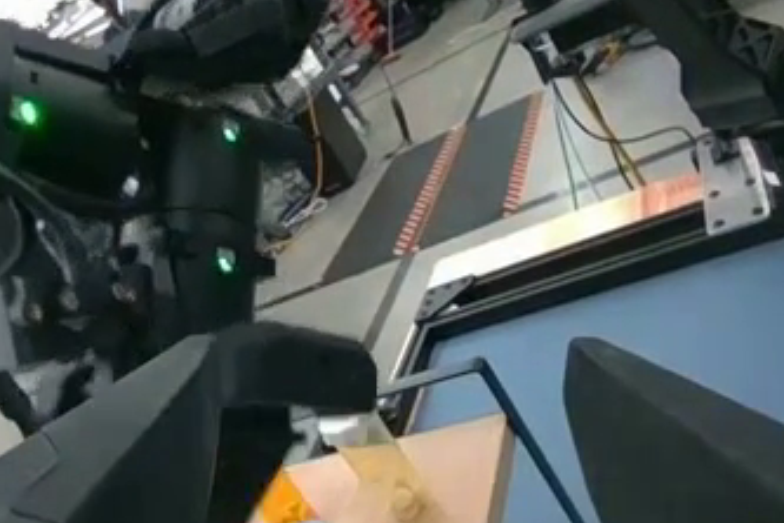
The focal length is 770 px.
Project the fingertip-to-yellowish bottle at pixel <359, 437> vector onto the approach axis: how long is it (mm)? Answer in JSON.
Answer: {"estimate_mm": 186}
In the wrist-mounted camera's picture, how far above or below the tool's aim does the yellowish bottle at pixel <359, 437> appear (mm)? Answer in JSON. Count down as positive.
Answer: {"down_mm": 140}
